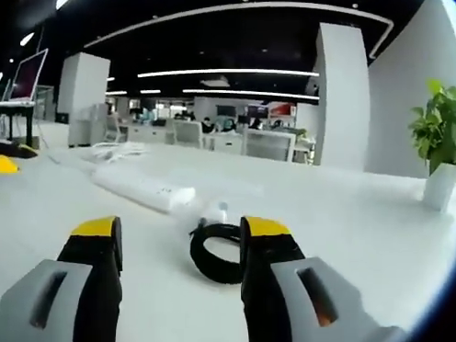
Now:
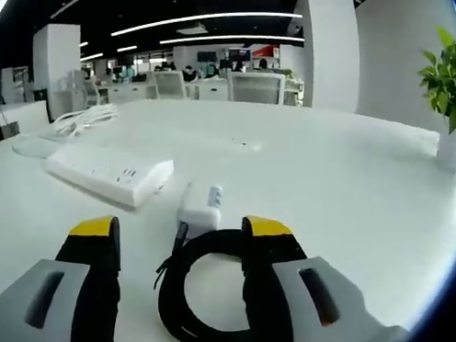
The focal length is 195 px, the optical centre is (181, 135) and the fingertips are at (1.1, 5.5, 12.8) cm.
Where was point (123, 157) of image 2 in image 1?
[156, 181]
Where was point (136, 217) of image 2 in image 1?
[169, 218]
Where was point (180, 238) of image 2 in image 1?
[198, 228]
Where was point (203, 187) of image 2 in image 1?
[219, 200]
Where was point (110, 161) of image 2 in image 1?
[147, 182]
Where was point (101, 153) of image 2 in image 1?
[137, 177]
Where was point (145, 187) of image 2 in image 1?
[177, 200]
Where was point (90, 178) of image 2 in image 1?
[136, 191]
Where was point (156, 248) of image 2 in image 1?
[182, 243]
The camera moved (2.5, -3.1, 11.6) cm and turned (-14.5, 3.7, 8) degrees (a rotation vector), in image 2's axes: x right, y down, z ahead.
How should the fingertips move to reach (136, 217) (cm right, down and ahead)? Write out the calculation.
Same point in image 1: (169, 218)
Lens distortion: small
With the camera's turn undone = (169, 218) rotated by (14.5, -3.7, -8) degrees = (165, 166)
Parallax in y = 166 - 217 = -51 px
Pixels from centre = 166 - 135 = 31 px
Depth = (focal length · move down - pixels from centre · move ahead) / parallax = (195 · (-3.1) - 31 · 11.6) / (-51) = (-604.5 - 359.6) / (-51) = -964.1 / (-51) = 18.9 cm
Right of the camera ≈ -4.8 cm
Down from the camera ≈ 8.7 cm
From the fingertips = (right, down, depth) - fingertips = (-4.8, 8.7, 18.9) - (1.1, 5.5, 12.8) = (-5.9, 3.2, 6.1) cm
Between the fingers? no
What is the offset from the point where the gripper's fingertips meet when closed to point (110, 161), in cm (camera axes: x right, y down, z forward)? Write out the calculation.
Same point in image 1: (147, 182)
Lens distortion: too large to triangulate
Depth ≈ 25.7 cm
Right of the camera ≈ -9.9 cm
Down from the camera ≈ 3.7 cm
From the fingertips = (right, down, depth) - fingertips = (-9.9, 3.7, 25.7) - (1.1, 5.5, 12.8) = (-11.0, -1.8, 12.9) cm
Between the fingers? no
